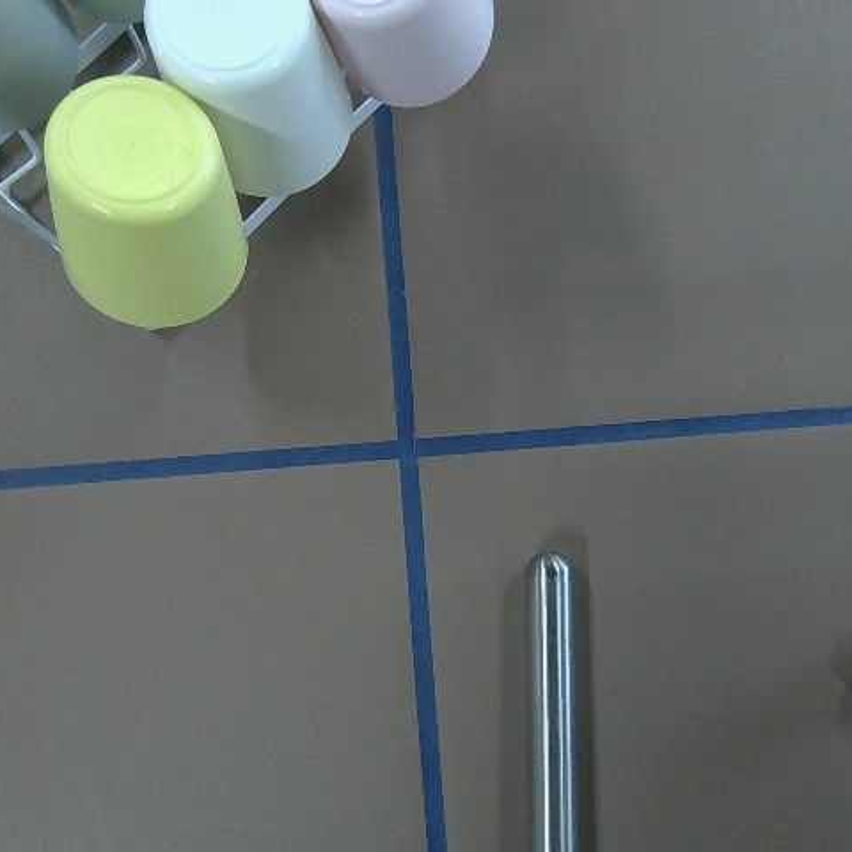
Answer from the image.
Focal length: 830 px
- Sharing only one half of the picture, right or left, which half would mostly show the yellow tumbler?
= left
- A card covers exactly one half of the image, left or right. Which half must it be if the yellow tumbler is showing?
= right
